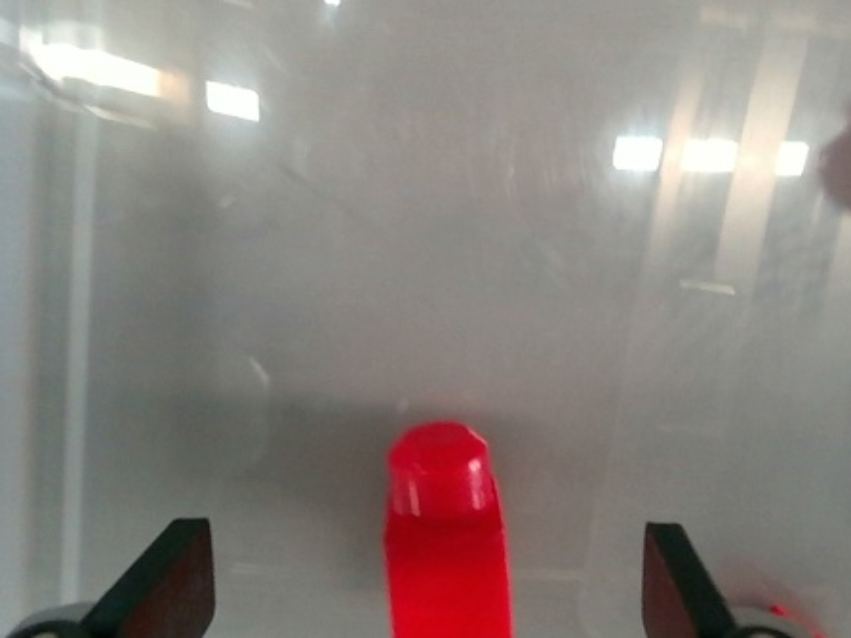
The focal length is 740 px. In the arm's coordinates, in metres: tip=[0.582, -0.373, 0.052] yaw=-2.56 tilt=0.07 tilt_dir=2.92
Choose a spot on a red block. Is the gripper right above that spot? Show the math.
Red block: at (444, 536)
Going straight down, the gripper lands at: (428, 523)
Error right in the picture ≈ 0.003 m
Error up in the picture ≈ -0.002 m
Picture right, in the arm's axes = (cos(yaw), sin(yaw)) = (cos(-2.56), sin(-2.56)) = (-0.836, -0.549)
Picture up, in the arm's axes = (-sin(yaw), cos(yaw)) = (0.549, -0.836)
Move = error right · picture right + error up · picture up = 0.003 · (-0.836, -0.549) + (-0.002) · (0.549, -0.836) = (-0.004, 0.000) m
Target = tip + move = (0.582, -0.373) + (-0.004, 0.000) = (0.578, -0.373) m
Distance to move = √((-0.004)² + 0.000²) = 0.004 m
Lined up (within 0.02 m)? 0.004 < 0.02, so yes
